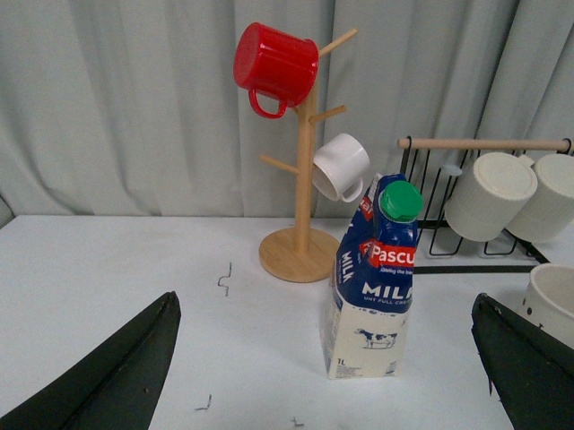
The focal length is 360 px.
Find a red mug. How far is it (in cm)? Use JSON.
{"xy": [275, 64], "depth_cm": 35.7}
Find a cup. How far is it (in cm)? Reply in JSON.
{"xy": [342, 161], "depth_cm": 46.5}
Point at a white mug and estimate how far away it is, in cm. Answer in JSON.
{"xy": [547, 306], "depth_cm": 34.5}
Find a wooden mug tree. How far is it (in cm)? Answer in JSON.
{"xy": [298, 254], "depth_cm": 52.1}
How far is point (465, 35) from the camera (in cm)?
45.2
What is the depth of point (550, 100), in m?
0.506
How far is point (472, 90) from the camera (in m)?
0.508
